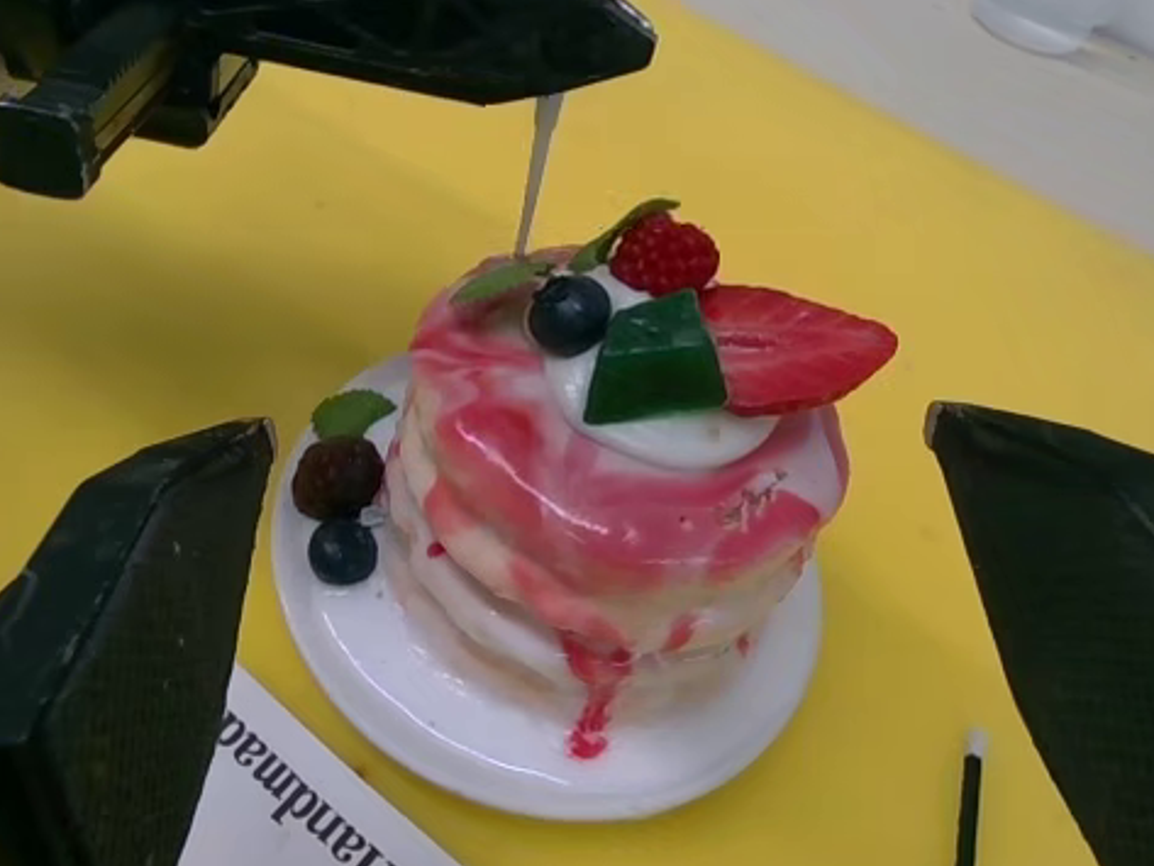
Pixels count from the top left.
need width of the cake 81 mm or so.
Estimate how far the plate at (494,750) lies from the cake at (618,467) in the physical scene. I'd say 63 mm.
